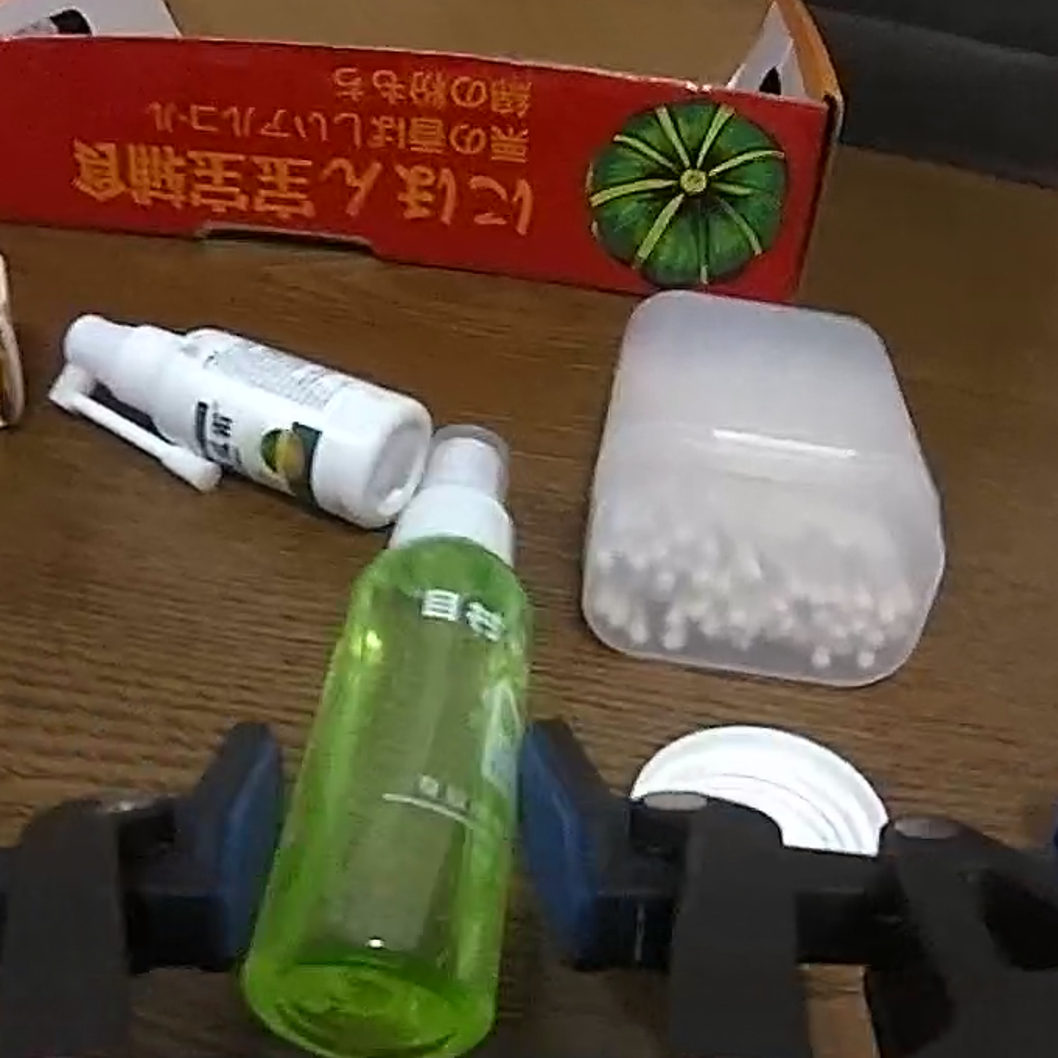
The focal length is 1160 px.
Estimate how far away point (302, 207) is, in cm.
35.6
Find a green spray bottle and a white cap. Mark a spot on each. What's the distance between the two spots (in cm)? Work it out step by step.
Green spray bottle: pixel (377, 945), depth ≈ 11.1 cm
White cap: pixel (455, 503), depth ≈ 17.6 cm
Offset in the image plane ≈ 4.5 cm
Depth offset = 17.6 - 11.1 = 6.5 cm
Distance = sqrt(offset in the image plane^2 + depth offset^2) = sqrt(4.5^2 + 6.5^2) = 7.9 cm
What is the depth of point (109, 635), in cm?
21.5
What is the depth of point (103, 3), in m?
0.502
